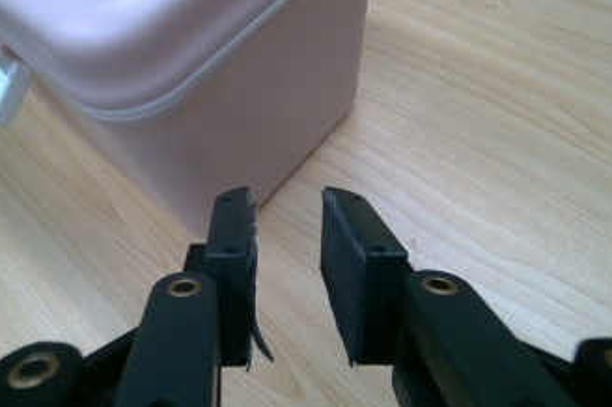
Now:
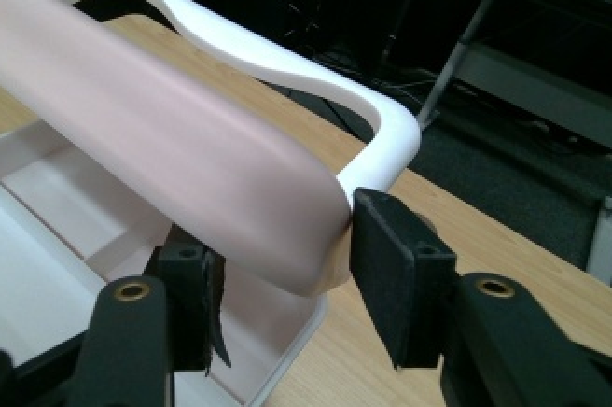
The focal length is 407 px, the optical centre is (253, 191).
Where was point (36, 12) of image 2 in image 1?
out of view
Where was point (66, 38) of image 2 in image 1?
out of view
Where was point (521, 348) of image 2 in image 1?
on the gripper
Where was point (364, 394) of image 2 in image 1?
[463, 99]
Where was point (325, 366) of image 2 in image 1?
[414, 80]
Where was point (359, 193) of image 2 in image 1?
on the gripper
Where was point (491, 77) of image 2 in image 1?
out of view
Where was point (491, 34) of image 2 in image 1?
out of view
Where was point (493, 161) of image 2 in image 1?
out of view
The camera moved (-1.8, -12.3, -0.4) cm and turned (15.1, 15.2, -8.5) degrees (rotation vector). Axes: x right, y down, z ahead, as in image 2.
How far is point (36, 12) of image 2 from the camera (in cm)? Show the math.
Same point in image 1: out of view, so can't triangulate
Depth: about 9.9 cm
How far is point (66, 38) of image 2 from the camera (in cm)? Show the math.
Same point in image 1: out of view, so can't triangulate
Depth: about 9.6 cm
